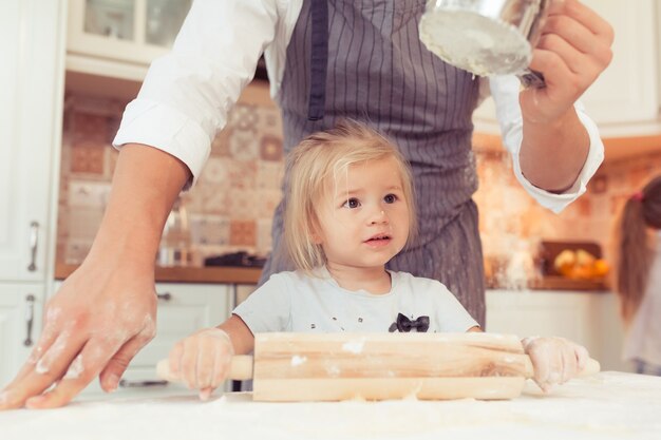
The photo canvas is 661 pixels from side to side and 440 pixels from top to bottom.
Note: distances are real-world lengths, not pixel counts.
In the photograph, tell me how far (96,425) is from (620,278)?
2.33 meters

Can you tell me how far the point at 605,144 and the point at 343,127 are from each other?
6.46ft

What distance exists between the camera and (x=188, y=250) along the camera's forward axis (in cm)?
232

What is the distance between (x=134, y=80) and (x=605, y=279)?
1891 millimetres

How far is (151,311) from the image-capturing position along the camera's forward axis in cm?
63

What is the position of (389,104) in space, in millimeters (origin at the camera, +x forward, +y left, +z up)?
(1008, -83, 162)

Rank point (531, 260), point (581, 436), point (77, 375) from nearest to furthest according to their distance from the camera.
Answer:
point (581, 436) → point (77, 375) → point (531, 260)

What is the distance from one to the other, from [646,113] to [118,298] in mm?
2285

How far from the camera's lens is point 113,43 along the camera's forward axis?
6.72 ft

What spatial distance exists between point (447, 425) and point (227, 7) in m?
0.56

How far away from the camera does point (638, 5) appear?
99.0 inches

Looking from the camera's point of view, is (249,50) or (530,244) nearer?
(249,50)

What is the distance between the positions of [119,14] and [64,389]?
1.78 metres

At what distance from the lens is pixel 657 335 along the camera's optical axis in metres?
2.36

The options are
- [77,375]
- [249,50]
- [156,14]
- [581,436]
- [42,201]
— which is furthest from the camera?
[156,14]

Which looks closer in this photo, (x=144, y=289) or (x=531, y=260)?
(x=144, y=289)

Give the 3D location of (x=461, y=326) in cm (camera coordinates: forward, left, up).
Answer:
(98, -18, -15)

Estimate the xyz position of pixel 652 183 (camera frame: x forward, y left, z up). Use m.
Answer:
(2.53, -1.14, 0.13)

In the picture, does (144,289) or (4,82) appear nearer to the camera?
(144,289)

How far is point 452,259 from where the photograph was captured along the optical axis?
1.09 meters

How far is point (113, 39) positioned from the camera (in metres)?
2.06

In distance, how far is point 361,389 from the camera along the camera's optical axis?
59cm

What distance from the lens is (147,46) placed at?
2.09 m
